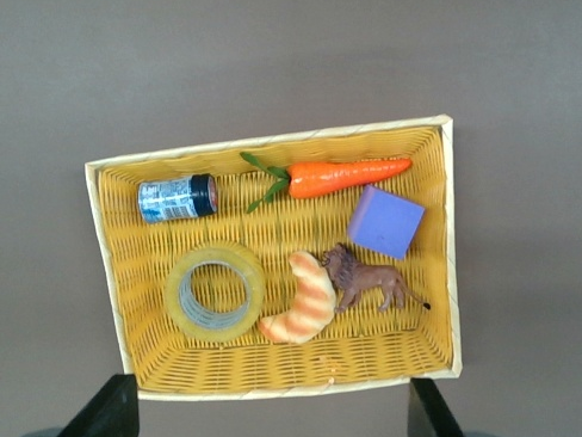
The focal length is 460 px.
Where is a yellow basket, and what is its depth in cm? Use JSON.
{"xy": [370, 349], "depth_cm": 55.8}
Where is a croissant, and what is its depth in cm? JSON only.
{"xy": [311, 308], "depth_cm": 53.8}
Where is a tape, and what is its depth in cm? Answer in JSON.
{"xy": [198, 322], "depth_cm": 53.0}
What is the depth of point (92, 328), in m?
0.59
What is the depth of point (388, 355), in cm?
54.8
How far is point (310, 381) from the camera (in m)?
0.53
